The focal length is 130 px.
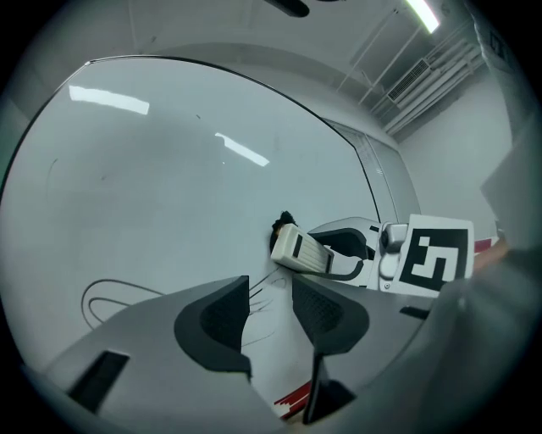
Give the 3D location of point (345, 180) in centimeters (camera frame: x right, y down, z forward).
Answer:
(25.1, -11.5, 38.4)

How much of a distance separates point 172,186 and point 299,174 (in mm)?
224

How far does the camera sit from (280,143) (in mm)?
251

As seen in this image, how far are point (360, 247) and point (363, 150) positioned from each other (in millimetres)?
1555

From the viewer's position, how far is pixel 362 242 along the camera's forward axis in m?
0.14

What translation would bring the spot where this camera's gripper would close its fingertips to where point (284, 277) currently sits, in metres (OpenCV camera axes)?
(0.015, 0.041, 0.071)

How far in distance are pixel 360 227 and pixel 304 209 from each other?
10.5 centimetres

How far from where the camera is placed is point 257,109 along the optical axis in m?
0.24

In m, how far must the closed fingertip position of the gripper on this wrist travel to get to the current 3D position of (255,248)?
0.07

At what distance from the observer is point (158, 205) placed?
0.386ft

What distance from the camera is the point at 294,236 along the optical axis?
16.9 centimetres

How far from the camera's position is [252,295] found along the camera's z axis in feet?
0.49

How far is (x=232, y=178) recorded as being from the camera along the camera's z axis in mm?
175

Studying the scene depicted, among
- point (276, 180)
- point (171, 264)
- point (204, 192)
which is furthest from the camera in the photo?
point (276, 180)

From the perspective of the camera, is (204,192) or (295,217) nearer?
(204,192)

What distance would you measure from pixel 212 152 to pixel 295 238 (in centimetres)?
17.1

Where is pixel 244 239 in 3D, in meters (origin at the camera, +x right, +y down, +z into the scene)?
(-0.033, 0.031, 0.163)

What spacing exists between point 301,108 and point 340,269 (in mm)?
529

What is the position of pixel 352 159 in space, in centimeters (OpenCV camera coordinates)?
(39.1, -26.3, 51.6)

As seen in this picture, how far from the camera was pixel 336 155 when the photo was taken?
0.41 meters

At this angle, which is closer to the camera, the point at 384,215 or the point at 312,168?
the point at 312,168

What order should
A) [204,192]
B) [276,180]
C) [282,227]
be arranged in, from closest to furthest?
[204,192], [282,227], [276,180]

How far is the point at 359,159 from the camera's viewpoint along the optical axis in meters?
0.60

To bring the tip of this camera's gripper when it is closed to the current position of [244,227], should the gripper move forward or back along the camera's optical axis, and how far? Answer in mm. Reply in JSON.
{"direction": "forward", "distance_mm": 57}

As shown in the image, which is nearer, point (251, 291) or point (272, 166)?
point (251, 291)

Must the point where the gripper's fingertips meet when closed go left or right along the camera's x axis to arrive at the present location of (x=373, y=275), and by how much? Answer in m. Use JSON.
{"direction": "right", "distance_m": 0.105}

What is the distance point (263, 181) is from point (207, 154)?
3.69 inches
